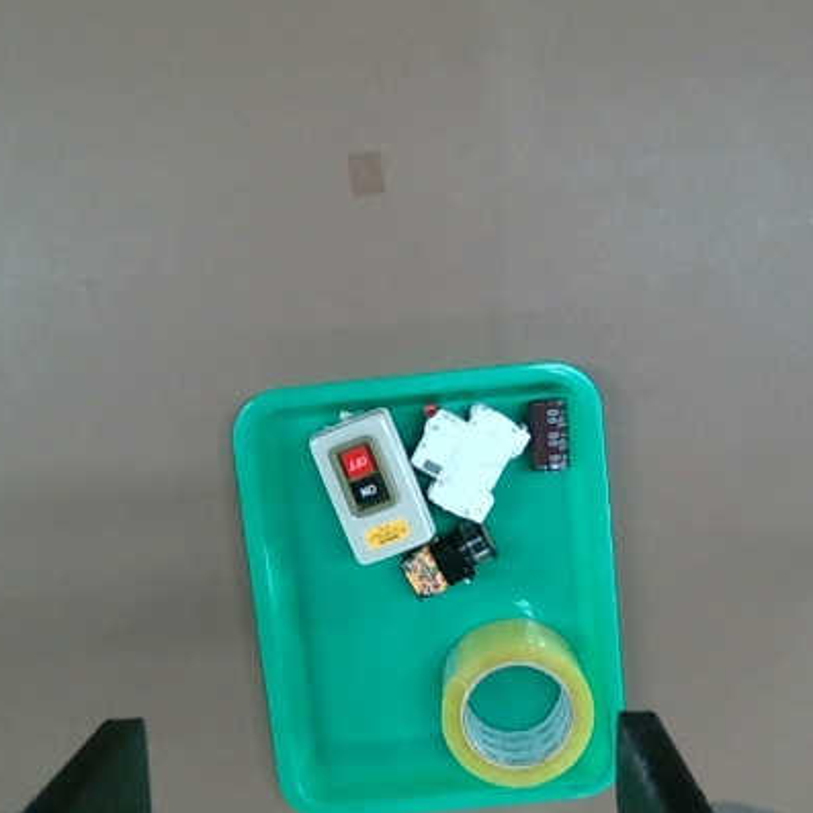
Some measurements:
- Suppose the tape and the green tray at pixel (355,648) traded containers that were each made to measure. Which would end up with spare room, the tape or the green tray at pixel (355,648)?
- The tape
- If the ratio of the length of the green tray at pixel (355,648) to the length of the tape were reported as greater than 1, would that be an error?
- No
